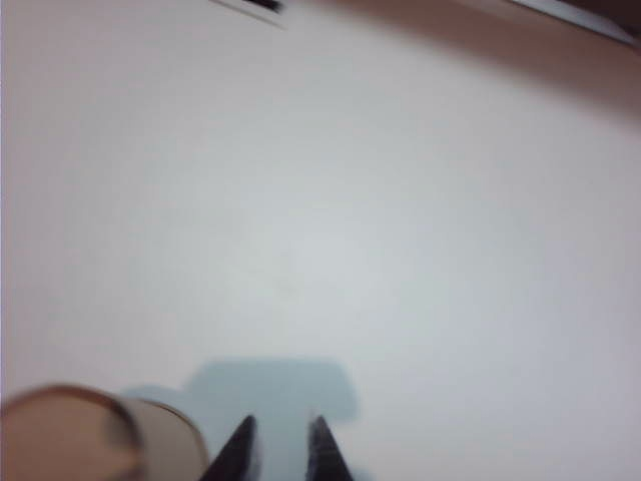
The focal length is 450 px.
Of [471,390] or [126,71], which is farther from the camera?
[126,71]

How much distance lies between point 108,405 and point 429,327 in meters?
0.178

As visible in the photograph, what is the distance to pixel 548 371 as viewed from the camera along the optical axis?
26.2 cm

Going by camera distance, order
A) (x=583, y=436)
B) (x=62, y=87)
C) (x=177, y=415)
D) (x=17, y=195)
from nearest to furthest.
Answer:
(x=177, y=415) → (x=583, y=436) → (x=17, y=195) → (x=62, y=87)

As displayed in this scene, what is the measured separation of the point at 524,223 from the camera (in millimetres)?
312

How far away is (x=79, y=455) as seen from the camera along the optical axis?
0.431 feet

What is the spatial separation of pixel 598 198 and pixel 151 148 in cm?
31.4

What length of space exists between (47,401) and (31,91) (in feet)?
0.832

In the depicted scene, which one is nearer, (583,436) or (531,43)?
(583,436)

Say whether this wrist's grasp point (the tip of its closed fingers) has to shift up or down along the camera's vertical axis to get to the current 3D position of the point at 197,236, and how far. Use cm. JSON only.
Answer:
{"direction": "up", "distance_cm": 3.8}

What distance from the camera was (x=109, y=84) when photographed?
320 millimetres

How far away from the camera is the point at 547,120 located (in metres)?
0.365

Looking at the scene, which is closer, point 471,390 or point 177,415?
point 177,415

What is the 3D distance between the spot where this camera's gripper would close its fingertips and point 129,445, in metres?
0.066

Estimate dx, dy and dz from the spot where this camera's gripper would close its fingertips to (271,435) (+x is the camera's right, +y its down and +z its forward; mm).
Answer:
(-18, 59, 129)

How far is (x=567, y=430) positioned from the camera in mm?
247

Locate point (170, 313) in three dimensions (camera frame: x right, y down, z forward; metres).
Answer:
(-0.084, 0.040, 0.246)

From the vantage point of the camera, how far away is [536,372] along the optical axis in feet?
0.855

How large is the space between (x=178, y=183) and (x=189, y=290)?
7.3cm

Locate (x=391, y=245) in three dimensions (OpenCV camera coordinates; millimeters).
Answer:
(41, 4, 288)

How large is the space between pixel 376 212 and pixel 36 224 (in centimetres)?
20.1

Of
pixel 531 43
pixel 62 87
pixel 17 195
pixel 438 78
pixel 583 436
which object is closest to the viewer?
pixel 583 436

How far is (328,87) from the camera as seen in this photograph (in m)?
0.349

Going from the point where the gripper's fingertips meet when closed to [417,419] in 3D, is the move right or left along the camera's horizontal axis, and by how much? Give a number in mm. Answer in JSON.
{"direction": "right", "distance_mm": 56}

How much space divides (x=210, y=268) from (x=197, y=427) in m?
0.085

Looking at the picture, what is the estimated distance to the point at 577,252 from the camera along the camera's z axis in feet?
1.004

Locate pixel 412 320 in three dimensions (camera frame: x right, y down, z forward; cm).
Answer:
(5.0, 4.7, 26.5)
